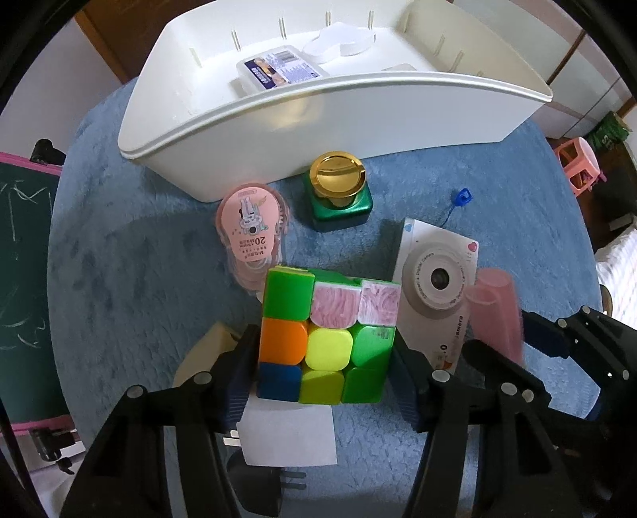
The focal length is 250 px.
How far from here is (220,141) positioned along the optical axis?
10.1 cm

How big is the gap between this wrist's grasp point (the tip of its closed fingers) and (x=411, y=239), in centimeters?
7.4

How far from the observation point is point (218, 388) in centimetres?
6.9

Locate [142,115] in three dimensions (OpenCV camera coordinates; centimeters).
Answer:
(-10.8, -9.2, 9.9)

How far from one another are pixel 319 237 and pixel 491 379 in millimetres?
133

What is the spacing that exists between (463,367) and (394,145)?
0.162 m

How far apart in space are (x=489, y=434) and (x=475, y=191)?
0.570ft

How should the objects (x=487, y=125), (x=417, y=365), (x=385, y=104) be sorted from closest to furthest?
1. (x=417, y=365)
2. (x=385, y=104)
3. (x=487, y=125)

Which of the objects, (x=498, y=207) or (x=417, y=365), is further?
(x=498, y=207)

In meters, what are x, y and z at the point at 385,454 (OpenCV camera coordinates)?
(0.047, 0.131, 0.128)

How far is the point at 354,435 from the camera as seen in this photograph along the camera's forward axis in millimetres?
132

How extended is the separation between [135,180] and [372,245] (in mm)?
218

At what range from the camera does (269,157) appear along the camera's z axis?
131 millimetres

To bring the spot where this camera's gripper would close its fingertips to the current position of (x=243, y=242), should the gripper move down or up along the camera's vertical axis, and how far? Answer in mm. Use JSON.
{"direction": "up", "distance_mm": 49}

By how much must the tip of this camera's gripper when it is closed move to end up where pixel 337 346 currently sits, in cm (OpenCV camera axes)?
(0.7, -0.3, -3.9)

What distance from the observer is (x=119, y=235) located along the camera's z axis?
0.163 metres

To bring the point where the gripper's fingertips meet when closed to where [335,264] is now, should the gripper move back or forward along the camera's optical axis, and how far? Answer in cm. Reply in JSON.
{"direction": "forward", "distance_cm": 2.3}

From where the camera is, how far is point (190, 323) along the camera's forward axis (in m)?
0.148

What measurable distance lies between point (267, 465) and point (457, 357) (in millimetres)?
130

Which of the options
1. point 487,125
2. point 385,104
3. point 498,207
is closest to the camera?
point 385,104

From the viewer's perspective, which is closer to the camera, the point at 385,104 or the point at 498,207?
the point at 385,104

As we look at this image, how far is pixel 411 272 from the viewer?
0.426 feet

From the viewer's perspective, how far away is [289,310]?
3.49 inches

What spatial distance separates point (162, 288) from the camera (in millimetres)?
153

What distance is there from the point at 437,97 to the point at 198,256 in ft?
0.601

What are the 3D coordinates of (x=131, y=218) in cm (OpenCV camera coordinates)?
(-16.3, -4.2, 16.5)

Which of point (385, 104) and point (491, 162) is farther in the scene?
point (491, 162)
